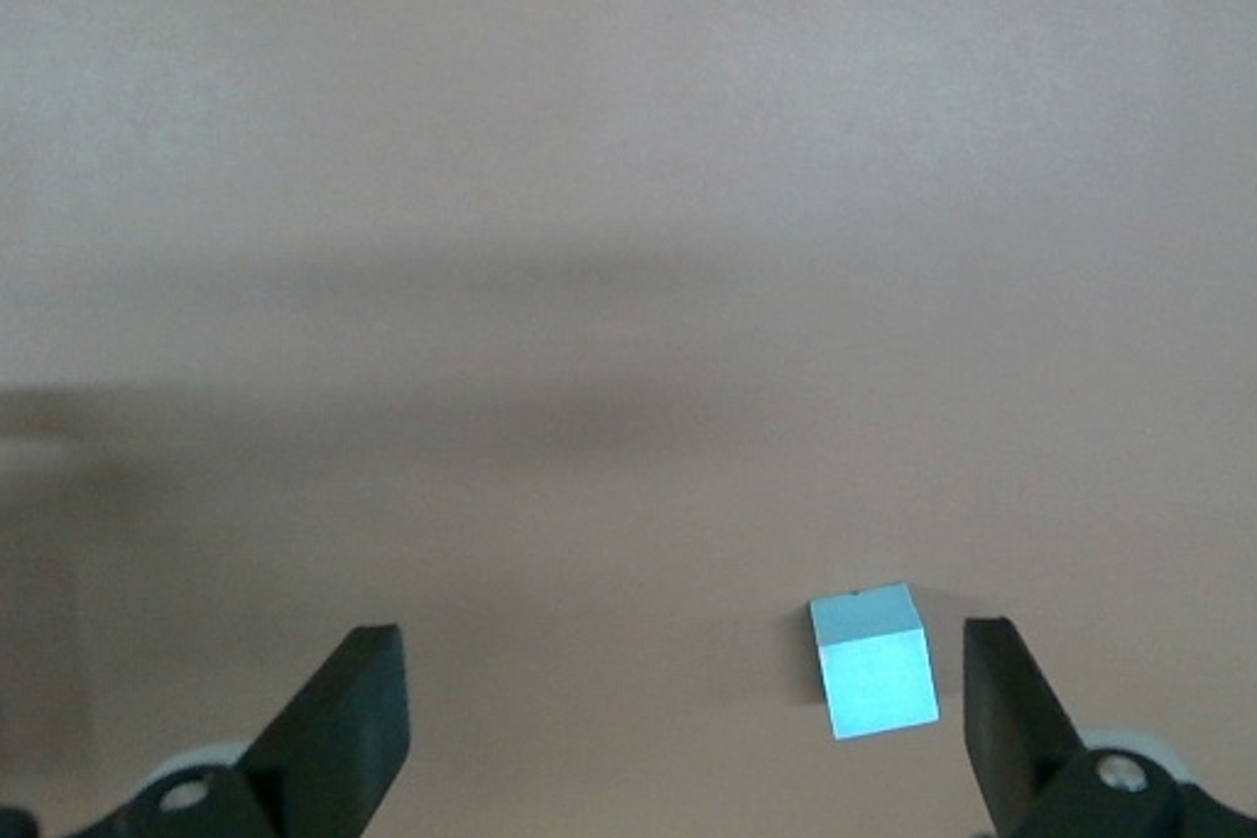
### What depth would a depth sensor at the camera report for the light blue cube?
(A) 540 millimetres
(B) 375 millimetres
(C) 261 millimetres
A

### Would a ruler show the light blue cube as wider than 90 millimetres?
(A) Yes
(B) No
B

